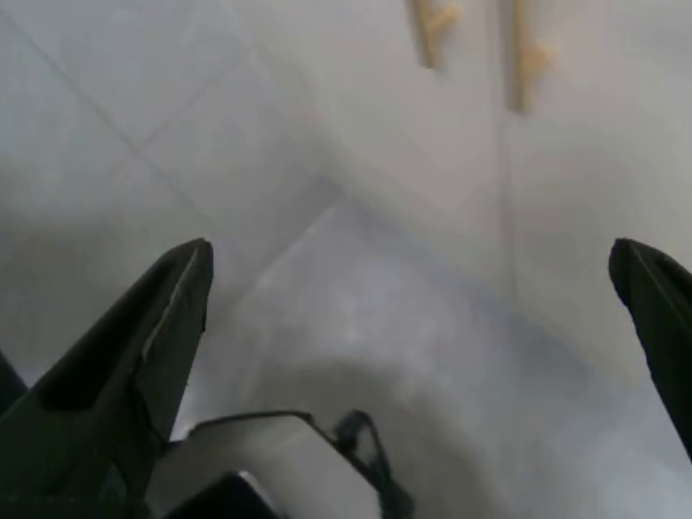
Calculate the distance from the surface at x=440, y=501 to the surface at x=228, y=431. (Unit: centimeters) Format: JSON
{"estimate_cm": 37.1}
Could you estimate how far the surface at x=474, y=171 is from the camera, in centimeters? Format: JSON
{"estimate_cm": 52.3}
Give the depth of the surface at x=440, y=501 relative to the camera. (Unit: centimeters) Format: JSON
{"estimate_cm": 75.1}
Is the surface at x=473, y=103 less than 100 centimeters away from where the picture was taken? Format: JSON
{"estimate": true}
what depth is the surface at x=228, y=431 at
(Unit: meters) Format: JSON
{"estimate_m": 0.908}
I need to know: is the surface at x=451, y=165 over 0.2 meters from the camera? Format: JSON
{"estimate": true}
